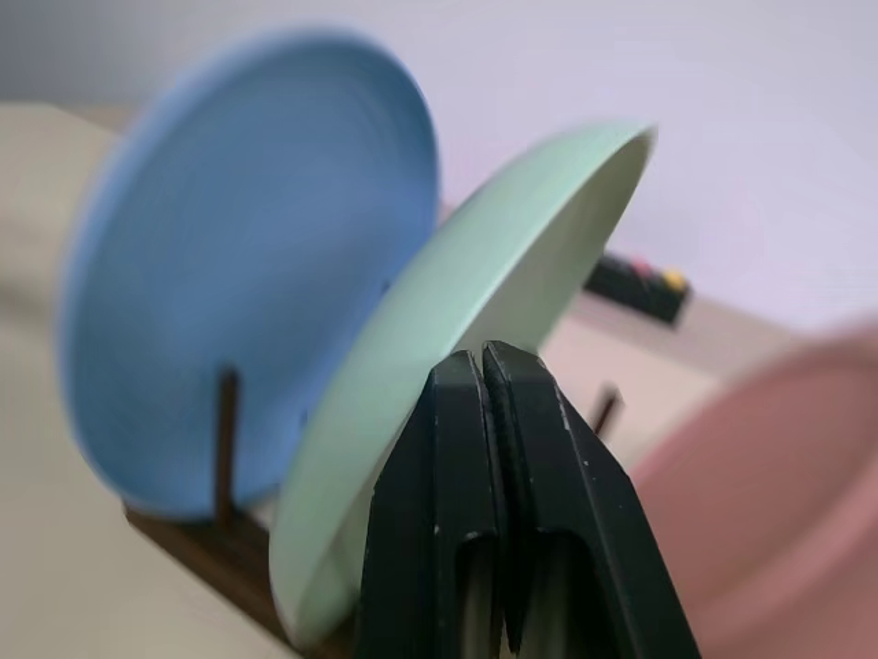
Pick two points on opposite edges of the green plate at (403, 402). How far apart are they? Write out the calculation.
Real size ≈ 12.4 cm
Edges: (272, 585), (604, 124)
Size in the image = √((604 − 272)² + (585 − 124)²) = 568 px
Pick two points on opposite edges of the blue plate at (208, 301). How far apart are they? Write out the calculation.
Real size ≈ 16.5 cm
Edges: (102, 477), (366, 42)
Size in the image = √((366 − 102)² + (477 − 42)²) = 509 px
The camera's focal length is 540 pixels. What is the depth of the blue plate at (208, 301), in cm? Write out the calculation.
Depth = focal length × real size ÷ size in the image = 540 × 16.5 ÷ 509 = 17.5 cm
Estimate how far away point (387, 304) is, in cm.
10.5
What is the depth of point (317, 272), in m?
0.23
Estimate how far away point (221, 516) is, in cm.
21.2
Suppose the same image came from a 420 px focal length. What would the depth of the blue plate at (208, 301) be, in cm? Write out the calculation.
Depth = focal length × real size ÷ size in the image = 420 × 16.5 ÷ 509 = 13.6 cm
